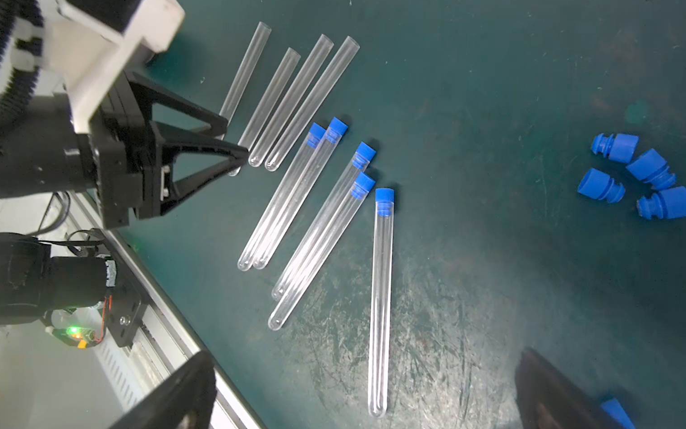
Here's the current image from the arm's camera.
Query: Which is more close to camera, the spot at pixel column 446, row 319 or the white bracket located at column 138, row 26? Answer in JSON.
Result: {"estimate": "white bracket located at column 138, row 26"}
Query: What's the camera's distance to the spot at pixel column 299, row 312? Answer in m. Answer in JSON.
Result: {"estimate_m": 0.285}
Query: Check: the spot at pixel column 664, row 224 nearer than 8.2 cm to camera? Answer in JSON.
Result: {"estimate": false}
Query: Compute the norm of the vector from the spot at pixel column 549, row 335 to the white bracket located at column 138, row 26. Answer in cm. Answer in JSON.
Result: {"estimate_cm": 28.5}
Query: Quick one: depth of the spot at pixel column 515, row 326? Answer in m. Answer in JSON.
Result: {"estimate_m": 0.196}
